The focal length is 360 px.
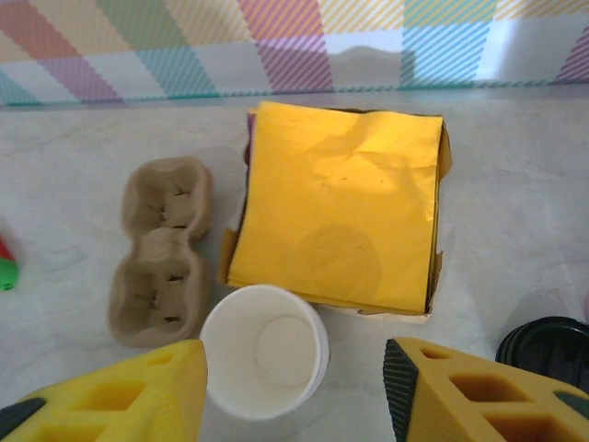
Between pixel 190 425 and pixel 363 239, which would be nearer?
pixel 190 425

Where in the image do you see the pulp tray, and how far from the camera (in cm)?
[162,252], 38.8 cm

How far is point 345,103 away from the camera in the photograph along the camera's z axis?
48.5 cm

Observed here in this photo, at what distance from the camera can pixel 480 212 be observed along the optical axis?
0.38 metres

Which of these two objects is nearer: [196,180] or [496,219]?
[496,219]

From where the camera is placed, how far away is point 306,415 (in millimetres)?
355

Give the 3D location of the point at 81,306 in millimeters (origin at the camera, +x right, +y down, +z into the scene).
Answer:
(-267, 107, 459)

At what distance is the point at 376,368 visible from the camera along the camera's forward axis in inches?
13.95

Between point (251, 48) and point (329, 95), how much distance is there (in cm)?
12.1

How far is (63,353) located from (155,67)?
1.303ft

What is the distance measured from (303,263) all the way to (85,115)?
0.46m

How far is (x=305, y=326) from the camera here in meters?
0.33

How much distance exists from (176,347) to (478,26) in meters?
0.43

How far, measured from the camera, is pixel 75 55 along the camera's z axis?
51.0cm

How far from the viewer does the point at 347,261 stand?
36.3cm

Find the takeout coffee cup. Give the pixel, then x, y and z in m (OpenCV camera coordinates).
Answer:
(265, 351), at (-0.023, 0.119, 0.333)

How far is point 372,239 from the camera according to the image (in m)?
0.36

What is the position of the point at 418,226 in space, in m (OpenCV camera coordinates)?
(0.127, 0.005, 0.357)

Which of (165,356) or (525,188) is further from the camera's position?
(525,188)
